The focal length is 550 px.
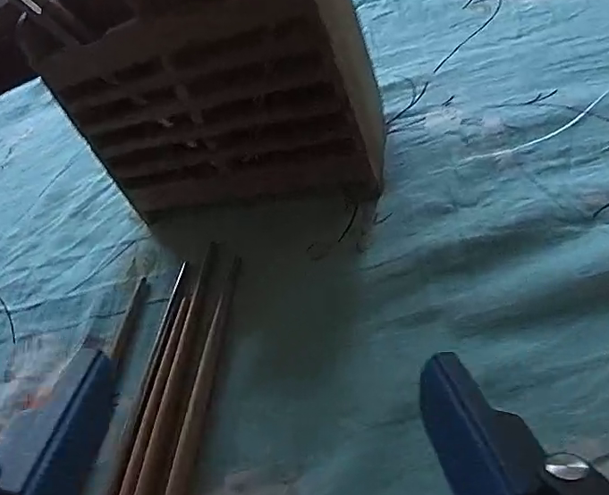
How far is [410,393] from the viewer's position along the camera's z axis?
18.7 centimetres

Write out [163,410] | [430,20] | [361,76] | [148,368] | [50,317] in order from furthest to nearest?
[430,20], [50,317], [361,76], [148,368], [163,410]

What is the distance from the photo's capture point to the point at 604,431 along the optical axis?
15.1 centimetres

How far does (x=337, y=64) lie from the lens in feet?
0.703

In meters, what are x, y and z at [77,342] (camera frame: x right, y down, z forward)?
(-0.113, 0.049, 0.258)

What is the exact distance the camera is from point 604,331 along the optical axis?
17.4cm

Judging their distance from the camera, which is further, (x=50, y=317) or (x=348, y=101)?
(x=50, y=317)

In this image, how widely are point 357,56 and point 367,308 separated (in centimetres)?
11.8

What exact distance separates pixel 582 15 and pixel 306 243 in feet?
0.802

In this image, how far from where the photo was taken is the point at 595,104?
0.249 m

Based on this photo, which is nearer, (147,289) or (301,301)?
(301,301)

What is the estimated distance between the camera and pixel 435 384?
107mm

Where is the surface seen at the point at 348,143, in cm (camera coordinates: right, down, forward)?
(2.0, -4.7, 24.4)

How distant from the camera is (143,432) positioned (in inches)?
8.07

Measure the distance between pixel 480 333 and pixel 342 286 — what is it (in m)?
0.063

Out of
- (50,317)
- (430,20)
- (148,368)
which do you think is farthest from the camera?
(430,20)

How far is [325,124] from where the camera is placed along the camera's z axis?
239mm

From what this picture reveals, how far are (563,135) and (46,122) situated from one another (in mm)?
444

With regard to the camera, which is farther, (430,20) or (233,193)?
(430,20)

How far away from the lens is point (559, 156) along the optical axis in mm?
236

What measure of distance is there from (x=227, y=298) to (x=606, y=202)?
0.562 feet

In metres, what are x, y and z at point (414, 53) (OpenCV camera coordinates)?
(0.073, -0.126, 0.339)
